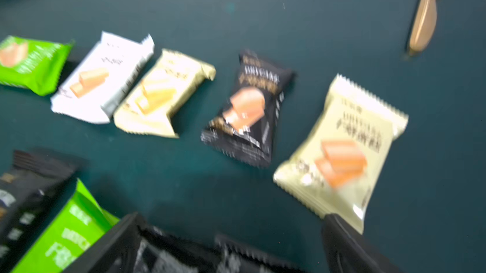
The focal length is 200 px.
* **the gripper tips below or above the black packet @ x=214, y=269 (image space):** Above.
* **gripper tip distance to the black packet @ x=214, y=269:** 2.4 centimeters.
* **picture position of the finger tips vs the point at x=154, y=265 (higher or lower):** Higher.
